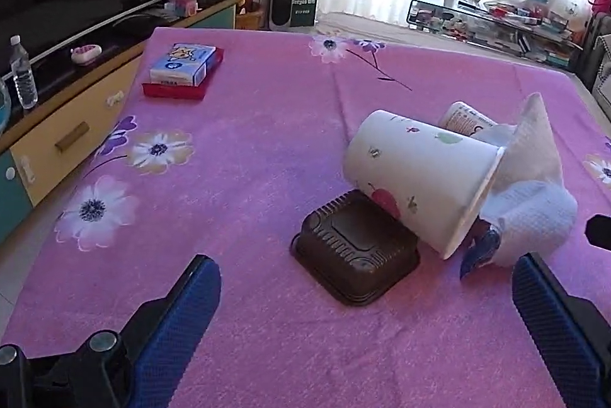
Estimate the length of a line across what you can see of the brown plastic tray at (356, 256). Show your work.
Real span ≈ 6.7 cm
Opposite edges: (317, 209), (393, 286)
Span in pixels = √((393 − 317)² + (286 − 209)²) = 108 px
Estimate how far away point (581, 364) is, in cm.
6.5
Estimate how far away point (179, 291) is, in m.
0.086
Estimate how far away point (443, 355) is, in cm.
20.0
